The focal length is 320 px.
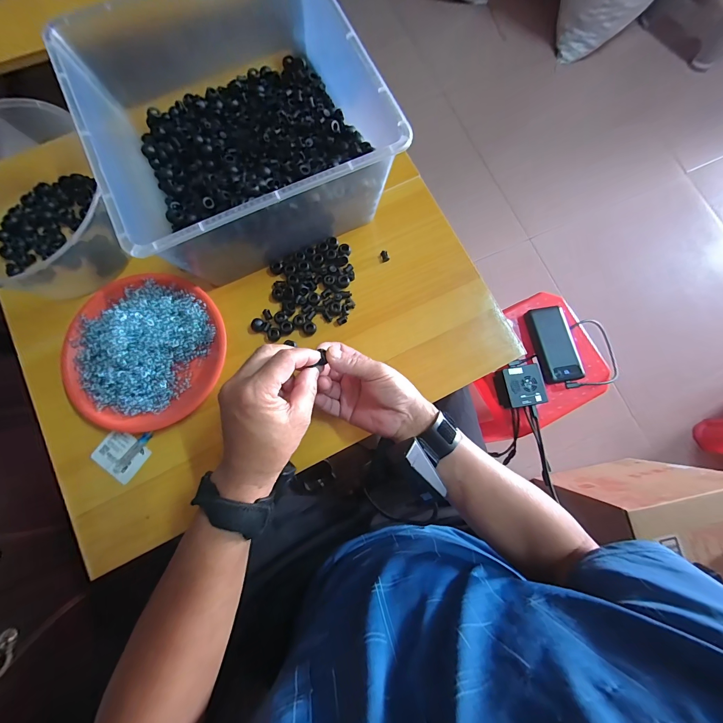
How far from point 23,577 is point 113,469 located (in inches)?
7.26

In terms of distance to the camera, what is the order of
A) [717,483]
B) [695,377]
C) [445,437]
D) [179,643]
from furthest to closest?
[695,377]
[717,483]
[445,437]
[179,643]

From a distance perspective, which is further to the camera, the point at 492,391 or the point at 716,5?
the point at 716,5

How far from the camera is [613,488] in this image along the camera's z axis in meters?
0.668

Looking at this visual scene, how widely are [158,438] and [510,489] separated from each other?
1.366ft

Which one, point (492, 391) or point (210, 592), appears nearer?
point (210, 592)

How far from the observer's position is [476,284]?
0.443 metres

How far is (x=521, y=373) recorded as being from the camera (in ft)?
1.991

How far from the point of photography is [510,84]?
3.795 ft

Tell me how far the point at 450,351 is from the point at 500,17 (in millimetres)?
1331

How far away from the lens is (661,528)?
0.552 metres

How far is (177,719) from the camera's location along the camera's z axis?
0.804 ft

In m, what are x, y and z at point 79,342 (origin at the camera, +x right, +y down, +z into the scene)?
(-0.348, -0.024, 0.400)

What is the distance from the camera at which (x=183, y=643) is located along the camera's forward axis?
0.250 metres

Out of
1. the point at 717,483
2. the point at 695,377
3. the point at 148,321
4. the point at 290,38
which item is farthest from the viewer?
the point at 695,377

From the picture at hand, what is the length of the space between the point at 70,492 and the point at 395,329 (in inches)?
21.30

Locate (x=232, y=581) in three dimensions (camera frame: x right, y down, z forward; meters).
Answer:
(-0.110, 0.187, 0.276)

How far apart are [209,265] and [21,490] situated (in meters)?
0.452

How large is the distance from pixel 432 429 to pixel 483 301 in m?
0.203

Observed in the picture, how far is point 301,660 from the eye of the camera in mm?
275

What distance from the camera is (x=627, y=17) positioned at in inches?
36.21

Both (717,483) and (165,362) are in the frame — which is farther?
(717,483)

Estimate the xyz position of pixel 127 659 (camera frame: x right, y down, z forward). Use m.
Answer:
(-0.184, 0.234, 0.255)
